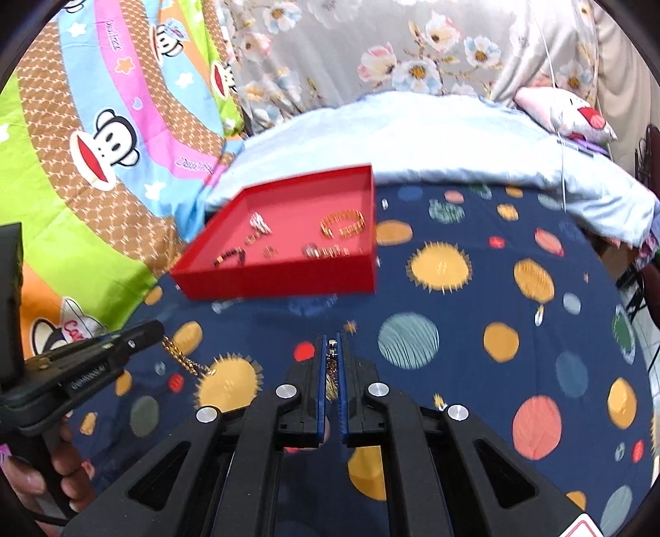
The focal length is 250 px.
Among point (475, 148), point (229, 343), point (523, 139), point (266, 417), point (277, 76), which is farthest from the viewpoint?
point (277, 76)

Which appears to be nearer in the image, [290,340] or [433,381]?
[433,381]

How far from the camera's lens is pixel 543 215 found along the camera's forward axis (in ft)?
0.91

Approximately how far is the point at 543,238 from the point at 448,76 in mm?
982

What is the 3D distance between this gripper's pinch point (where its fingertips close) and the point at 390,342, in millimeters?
86

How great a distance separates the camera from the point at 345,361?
0.10 meters

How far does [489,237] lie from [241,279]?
28.8 centimetres

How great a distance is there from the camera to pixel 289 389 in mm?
79

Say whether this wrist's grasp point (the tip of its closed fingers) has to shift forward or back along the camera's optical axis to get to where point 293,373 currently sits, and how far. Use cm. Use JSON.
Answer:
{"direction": "back", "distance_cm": 3.7}

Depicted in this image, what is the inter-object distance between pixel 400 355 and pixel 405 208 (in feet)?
0.75

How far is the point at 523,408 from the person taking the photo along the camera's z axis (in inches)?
5.02

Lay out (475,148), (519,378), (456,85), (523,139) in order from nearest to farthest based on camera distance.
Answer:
(519,378)
(475,148)
(523,139)
(456,85)

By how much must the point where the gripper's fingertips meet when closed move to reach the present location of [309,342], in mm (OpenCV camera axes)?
(-20, 19, 89)

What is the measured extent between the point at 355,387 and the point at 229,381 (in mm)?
165

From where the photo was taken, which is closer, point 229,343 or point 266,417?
point 266,417

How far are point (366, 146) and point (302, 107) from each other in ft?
2.46

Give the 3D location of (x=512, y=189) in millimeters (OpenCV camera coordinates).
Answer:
(314, -154, 342)

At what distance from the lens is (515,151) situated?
1.286 feet

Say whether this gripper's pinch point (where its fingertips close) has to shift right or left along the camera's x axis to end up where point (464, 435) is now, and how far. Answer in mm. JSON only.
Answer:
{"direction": "right", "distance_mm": 36}

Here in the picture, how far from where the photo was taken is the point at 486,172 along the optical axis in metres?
0.35

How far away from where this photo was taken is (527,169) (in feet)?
1.06

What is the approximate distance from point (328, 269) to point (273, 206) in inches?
10.44

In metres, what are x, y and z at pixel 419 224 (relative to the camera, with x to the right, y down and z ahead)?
(0.114, -0.069, 0.312)

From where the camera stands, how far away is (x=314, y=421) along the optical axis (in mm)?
69

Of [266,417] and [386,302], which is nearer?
[266,417]

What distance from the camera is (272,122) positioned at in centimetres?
106.0

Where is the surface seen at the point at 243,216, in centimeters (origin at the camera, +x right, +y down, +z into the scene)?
(-15.9, -11.1, 43.3)
